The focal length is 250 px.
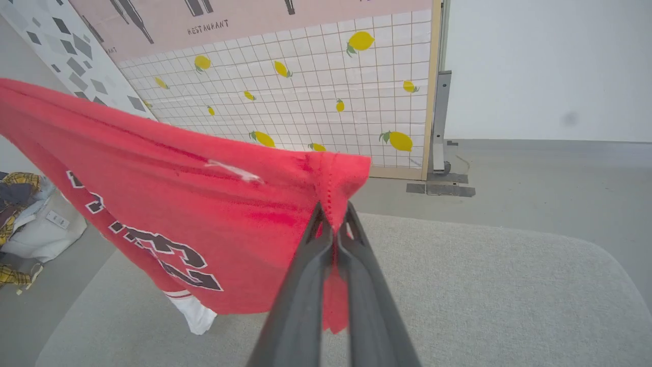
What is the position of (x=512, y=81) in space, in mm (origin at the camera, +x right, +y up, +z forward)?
(631, 339, 832)

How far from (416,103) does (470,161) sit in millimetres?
424

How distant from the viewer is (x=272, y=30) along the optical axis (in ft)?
2.505

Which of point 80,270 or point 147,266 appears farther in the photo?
point 80,270

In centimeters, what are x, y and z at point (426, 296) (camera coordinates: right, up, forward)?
(15.8, -18.3, 39.5)

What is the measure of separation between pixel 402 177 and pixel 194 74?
92.9 cm

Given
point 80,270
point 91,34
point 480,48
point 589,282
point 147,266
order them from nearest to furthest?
point 147,266 → point 589,282 → point 480,48 → point 91,34 → point 80,270

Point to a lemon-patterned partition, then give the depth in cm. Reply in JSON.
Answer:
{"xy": [316, 82], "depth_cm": 85.2}

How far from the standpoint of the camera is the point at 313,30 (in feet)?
2.397

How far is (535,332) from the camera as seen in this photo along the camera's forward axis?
0.332m

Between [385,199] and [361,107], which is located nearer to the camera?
[361,107]

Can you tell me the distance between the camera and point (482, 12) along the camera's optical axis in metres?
0.723

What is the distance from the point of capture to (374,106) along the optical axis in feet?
2.798

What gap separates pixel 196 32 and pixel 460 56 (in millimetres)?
891

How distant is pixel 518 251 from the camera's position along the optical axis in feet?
1.385

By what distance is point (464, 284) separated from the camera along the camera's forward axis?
0.398 metres

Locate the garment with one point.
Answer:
(204, 204)

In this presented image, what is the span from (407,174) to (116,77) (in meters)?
1.371

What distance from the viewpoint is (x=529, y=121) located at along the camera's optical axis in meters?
0.911
